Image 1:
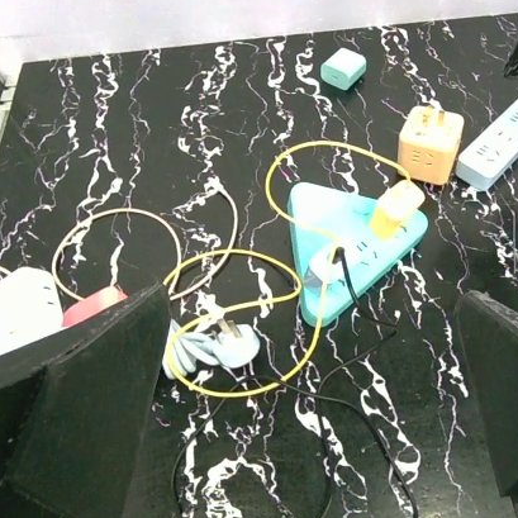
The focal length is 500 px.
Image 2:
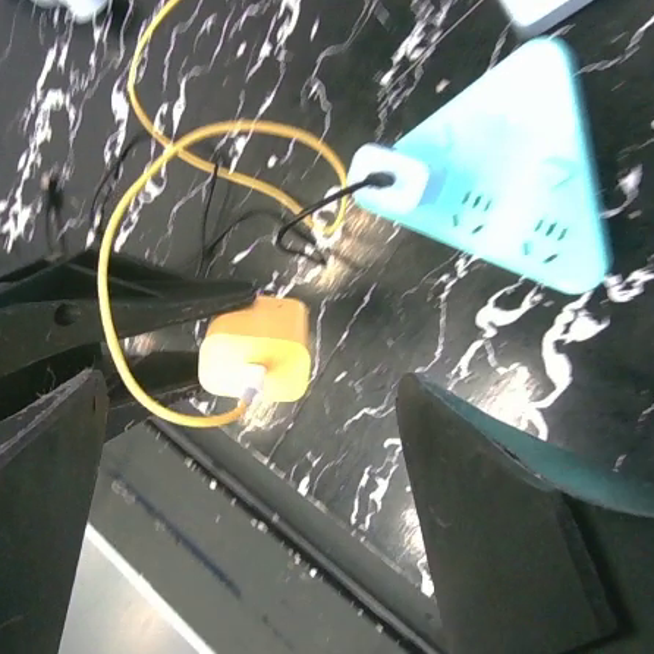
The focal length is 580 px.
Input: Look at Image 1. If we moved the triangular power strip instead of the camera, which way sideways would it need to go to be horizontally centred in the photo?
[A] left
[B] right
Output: A
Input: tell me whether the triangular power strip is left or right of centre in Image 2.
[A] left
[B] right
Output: B
